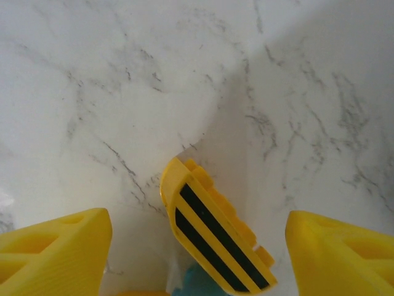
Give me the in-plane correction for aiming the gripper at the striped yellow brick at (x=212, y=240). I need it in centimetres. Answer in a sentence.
Move the gripper 0.5 cm right and 0.2 cm down.
